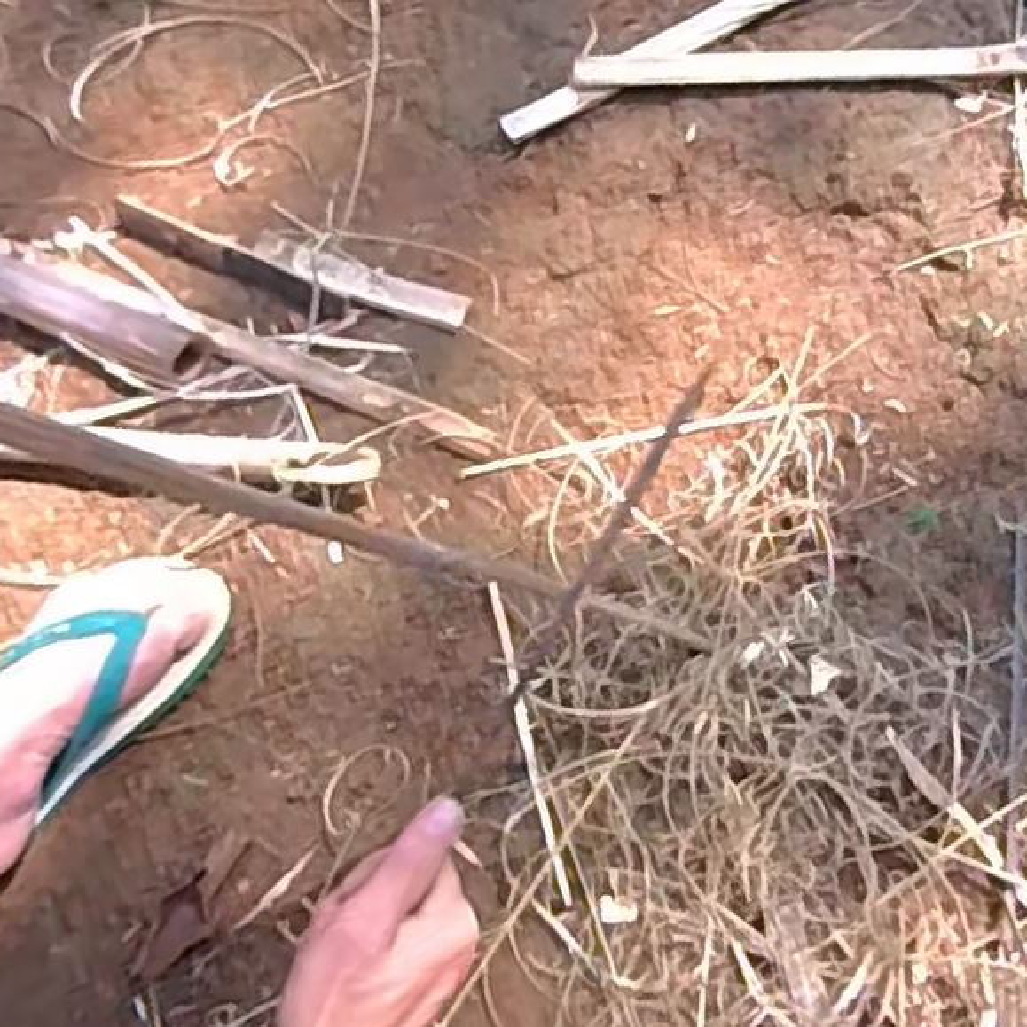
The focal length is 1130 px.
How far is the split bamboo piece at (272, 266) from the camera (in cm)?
90.9
